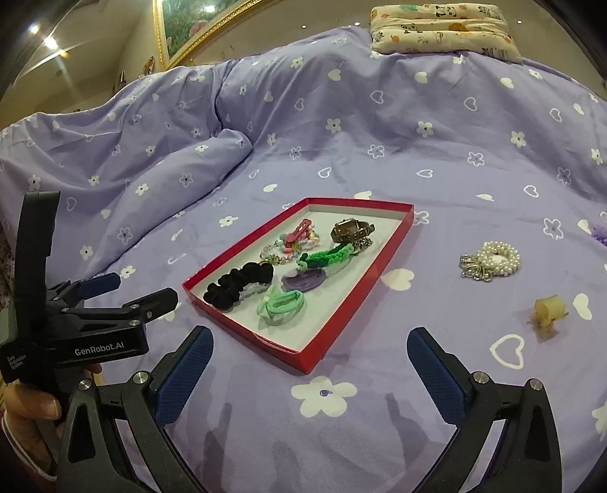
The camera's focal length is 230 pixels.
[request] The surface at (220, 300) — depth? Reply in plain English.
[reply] That's 253 millimeters.
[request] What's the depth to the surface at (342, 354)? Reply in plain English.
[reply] 175 millimeters or so.
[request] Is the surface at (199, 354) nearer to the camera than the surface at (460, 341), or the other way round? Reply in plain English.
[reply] That's the surface at (199, 354).
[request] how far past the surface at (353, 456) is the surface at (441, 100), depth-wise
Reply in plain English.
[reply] That's about 302 millimeters.
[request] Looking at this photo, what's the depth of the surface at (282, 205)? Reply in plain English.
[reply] I'd say 477 millimeters.
